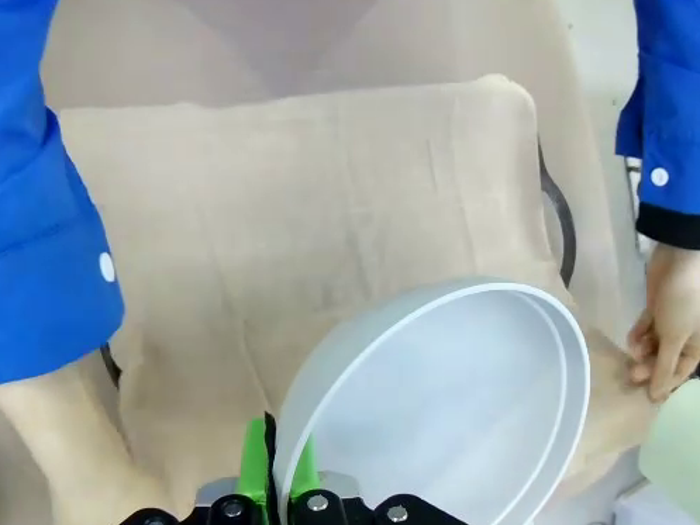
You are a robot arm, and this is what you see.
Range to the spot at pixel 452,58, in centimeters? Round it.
Depth: 46 centimeters.
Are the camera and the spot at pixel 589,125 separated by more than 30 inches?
No
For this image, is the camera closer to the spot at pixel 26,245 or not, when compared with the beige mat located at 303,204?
Yes
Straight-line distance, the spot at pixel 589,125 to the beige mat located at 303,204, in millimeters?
I get 352 millimeters.
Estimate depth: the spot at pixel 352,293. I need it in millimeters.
It's about 408 millimeters away.
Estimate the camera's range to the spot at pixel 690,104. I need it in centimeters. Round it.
The depth is 31 centimeters.
